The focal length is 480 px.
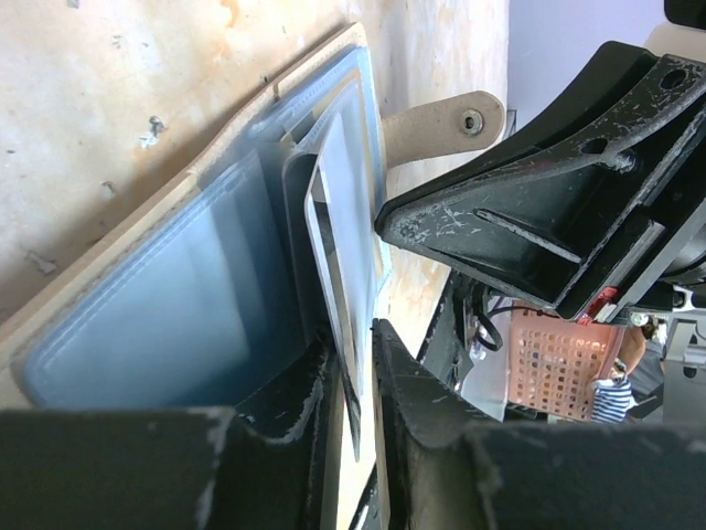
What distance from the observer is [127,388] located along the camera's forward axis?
8.3 centimetres

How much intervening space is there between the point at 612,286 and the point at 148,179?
0.566 ft

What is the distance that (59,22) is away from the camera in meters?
0.07

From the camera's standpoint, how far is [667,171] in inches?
6.68

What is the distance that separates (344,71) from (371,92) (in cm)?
2.0

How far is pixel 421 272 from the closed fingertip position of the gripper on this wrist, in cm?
14.3

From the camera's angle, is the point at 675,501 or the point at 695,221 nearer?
the point at 675,501

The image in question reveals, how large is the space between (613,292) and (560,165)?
5.8 cm

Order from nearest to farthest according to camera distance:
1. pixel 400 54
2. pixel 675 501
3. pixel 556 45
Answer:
1. pixel 675 501
2. pixel 400 54
3. pixel 556 45

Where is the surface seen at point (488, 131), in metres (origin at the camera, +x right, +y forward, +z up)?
(0.050, 0.176, 0.049)

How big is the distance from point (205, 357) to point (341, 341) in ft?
0.13

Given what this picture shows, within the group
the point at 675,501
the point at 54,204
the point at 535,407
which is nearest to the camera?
the point at 675,501

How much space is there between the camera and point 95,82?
7.8cm

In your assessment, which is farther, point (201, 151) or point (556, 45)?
point (556, 45)

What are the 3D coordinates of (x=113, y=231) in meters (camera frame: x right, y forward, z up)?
(-0.042, 0.083, 0.006)

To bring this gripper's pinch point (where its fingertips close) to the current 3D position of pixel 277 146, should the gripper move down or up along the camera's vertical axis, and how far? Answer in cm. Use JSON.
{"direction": "up", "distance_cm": 4.9}

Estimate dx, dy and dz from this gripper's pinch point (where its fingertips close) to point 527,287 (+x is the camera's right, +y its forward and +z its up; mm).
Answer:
(71, 47, 10)

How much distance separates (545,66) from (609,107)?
51.0cm

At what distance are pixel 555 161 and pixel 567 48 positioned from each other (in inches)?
20.85

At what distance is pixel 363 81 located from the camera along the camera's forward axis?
162mm

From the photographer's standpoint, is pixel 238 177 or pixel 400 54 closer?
pixel 238 177

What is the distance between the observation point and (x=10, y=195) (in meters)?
0.07

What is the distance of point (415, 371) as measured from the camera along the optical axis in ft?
0.33

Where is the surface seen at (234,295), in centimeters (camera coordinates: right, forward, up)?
(-2.7, 10.9, -0.7)

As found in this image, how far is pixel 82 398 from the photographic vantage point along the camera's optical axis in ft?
0.25

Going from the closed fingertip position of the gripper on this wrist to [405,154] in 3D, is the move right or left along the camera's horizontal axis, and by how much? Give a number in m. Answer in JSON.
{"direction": "right", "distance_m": 0.020}

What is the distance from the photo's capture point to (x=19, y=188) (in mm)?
68
